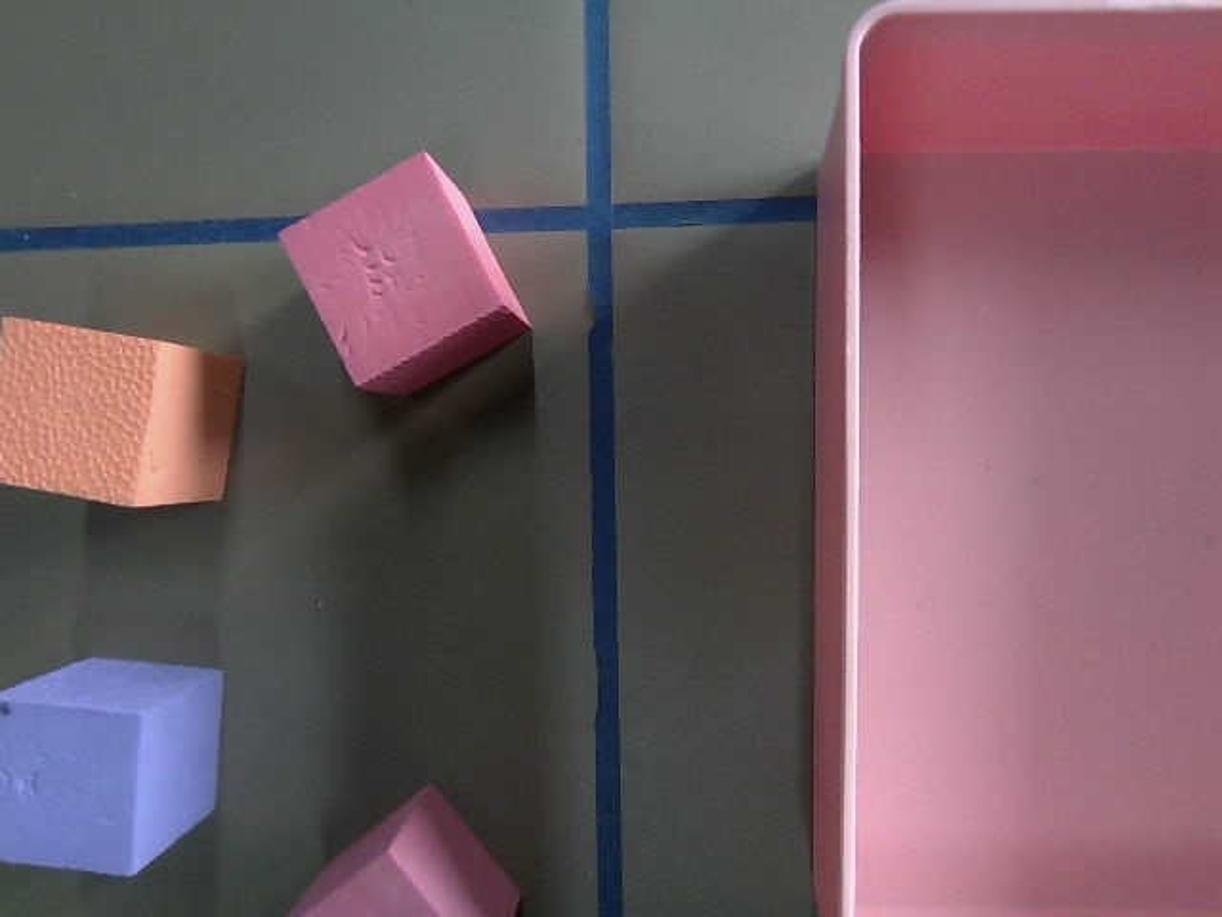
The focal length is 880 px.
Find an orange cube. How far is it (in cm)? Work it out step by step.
Pixel: (113, 411)
Opposite edges: (98, 501), (125, 335)
Size in pixels = sqrt((125 - 98)^2 + (501 - 335)^2) = 168 px
Real size: about 5.9 cm
Distance from the camera = focal length * real size / size in pixels = 880 * 5.9 / 168 = 30.9 cm
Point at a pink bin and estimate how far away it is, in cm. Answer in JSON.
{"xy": [1032, 480], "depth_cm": 34.7}
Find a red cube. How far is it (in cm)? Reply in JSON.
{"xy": [401, 272], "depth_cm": 30.7}
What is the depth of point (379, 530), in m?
0.367
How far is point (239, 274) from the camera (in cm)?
37.0
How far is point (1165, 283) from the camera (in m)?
0.342
